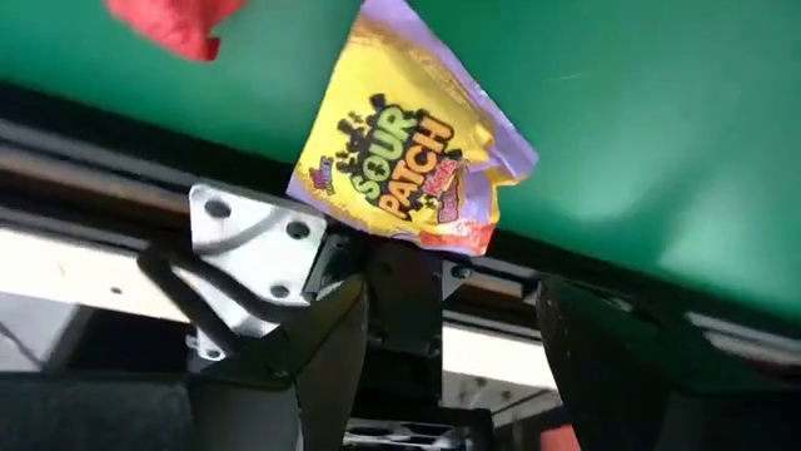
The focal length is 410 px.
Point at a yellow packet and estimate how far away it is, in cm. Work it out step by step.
Location: (407, 157)
Edges: (326, 90), (524, 178)
Size in the image = sqrt((524 - 326)^2 + (178 - 90)^2) = 217 px
True size ≈ 7.3 cm
Distance from the camera = focal length * true size / size in the image = 410 * 7.3 / 217 = 13.8 cm
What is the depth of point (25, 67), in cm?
13.1
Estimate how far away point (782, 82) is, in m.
0.13
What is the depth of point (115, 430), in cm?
3.8
